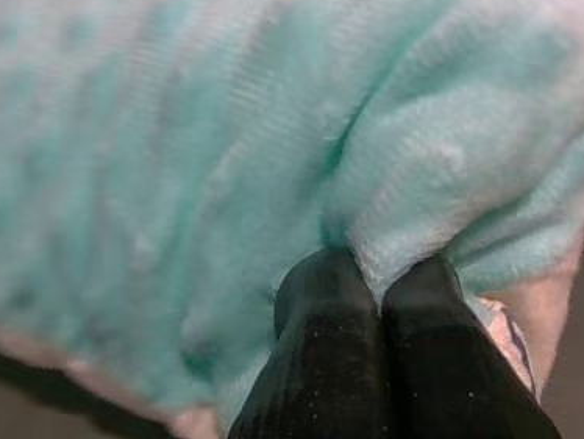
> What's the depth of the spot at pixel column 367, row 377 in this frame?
6.4 cm
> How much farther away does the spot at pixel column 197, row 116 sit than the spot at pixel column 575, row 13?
2.1 cm
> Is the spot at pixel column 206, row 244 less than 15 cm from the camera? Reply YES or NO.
YES
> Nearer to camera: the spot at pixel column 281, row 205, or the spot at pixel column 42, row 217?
the spot at pixel column 281, row 205
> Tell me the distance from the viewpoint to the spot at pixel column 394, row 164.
8.7 cm
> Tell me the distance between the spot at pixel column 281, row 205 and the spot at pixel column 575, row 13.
5.3 cm
